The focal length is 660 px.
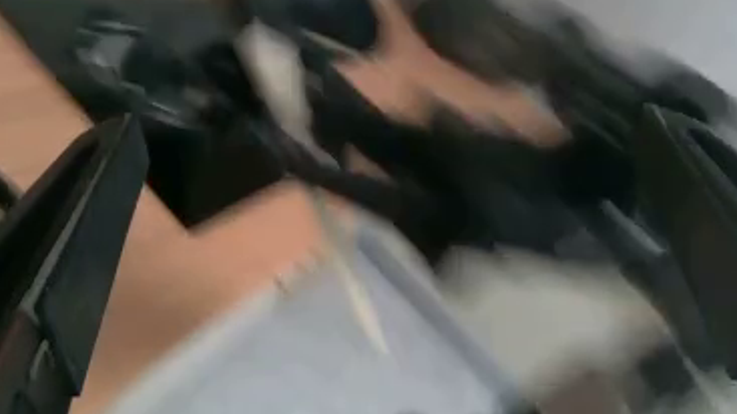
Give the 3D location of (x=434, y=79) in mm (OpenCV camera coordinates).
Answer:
(165, -322, 1624)

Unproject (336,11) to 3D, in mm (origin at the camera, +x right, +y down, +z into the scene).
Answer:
(-63, -381, 1236)

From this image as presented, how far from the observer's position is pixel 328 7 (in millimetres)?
1222

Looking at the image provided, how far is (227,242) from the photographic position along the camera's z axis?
2.315 feet

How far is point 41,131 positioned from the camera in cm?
61.5

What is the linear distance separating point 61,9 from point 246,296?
0.442m

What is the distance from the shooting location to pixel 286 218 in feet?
2.685

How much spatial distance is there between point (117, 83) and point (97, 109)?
0.241 ft

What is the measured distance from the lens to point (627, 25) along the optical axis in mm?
1831

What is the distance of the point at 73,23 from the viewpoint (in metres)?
0.777

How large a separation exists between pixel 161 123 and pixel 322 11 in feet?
1.810

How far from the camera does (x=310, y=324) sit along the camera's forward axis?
6.004 feet

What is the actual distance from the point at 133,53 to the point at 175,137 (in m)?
0.127

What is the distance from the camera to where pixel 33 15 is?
728 millimetres

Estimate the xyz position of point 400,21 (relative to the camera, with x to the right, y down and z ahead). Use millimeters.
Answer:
(86, -508, 1745)

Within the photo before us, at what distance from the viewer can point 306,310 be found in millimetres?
1825
